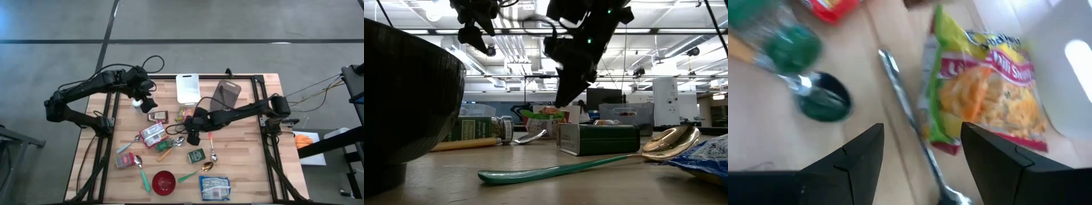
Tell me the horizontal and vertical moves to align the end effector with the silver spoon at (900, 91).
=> 1.9 centimetres left, then 0.1 centimetres up.
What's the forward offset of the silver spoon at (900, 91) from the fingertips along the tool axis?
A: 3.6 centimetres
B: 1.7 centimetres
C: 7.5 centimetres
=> C
